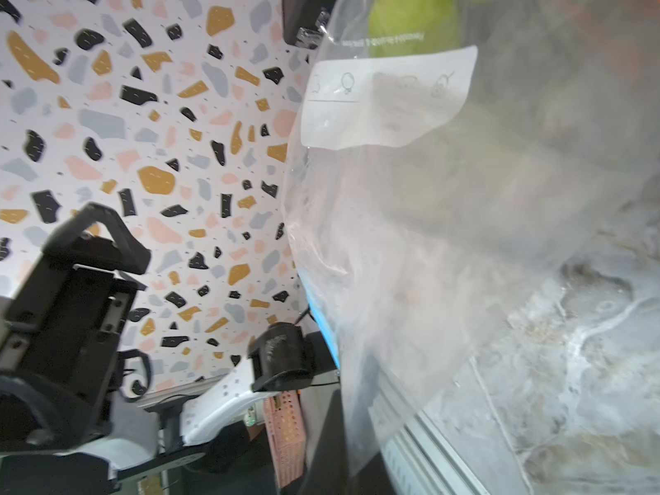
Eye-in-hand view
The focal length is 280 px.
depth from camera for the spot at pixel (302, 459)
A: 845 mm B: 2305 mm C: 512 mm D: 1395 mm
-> A
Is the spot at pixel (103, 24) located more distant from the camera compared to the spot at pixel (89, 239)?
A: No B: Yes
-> B
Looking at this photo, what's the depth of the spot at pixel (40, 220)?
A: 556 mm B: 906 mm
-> A
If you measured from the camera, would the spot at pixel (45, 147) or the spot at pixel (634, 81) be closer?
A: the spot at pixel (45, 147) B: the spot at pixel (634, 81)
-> B
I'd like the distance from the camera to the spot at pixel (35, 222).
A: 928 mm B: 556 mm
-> B
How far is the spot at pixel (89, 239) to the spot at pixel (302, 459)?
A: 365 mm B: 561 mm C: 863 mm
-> C
